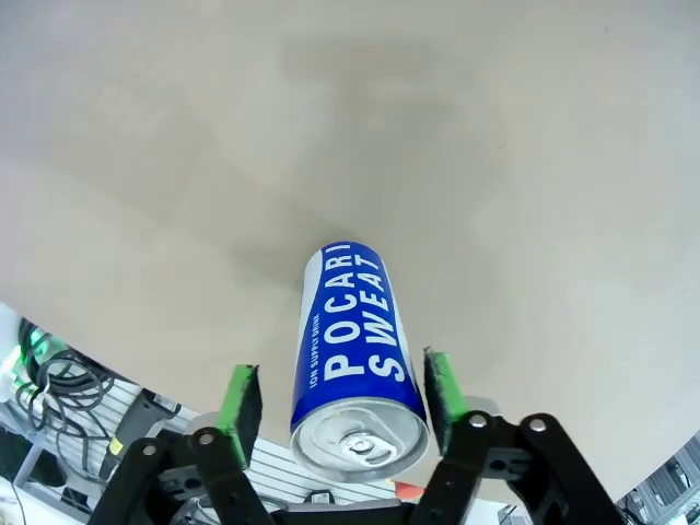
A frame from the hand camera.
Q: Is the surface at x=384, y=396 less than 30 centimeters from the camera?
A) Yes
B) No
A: A)
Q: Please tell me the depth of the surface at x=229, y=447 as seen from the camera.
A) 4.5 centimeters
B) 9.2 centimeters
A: B)
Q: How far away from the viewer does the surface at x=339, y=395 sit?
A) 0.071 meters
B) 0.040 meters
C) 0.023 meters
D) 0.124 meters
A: D)
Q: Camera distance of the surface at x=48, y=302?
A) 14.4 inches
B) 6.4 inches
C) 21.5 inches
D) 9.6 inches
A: D)
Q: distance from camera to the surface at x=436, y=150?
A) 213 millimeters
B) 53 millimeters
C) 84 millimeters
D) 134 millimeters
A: A)
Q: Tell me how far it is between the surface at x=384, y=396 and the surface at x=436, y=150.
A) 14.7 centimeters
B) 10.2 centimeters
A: A)
